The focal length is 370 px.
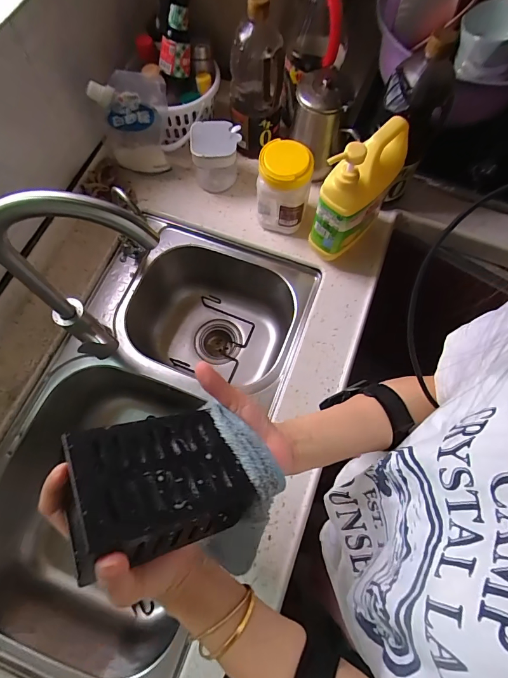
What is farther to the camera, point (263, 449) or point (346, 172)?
point (346, 172)

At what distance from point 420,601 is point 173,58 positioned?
2.634 feet

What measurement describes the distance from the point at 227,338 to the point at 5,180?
0.63 m

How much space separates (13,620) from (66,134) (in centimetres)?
81.4

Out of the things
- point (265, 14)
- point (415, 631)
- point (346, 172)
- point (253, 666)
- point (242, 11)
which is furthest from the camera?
point (242, 11)

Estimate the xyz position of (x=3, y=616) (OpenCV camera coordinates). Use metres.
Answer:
(-0.361, 0.399, 0.536)

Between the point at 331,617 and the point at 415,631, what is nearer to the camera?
the point at 415,631

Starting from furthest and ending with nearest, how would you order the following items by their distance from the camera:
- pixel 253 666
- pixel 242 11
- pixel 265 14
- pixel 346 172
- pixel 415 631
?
1. pixel 242 11
2. pixel 265 14
3. pixel 346 172
4. pixel 253 666
5. pixel 415 631

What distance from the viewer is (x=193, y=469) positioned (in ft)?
0.95

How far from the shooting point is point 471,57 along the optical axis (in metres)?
0.60

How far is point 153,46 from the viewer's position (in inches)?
25.83

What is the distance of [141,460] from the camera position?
0.915ft

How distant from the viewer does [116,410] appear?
777 millimetres

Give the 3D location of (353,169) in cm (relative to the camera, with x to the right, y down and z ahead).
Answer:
(13.4, -22.8, 50.0)

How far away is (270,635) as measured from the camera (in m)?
0.30

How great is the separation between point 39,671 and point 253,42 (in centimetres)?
98.0

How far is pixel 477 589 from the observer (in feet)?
0.75

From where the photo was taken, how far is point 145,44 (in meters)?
0.65

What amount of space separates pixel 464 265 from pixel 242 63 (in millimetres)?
556

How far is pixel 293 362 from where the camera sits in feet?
2.11

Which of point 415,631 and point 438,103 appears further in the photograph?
point 438,103

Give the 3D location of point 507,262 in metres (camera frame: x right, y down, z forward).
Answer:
(0.498, -0.149, 0.733)

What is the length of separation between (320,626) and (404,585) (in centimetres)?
42.2
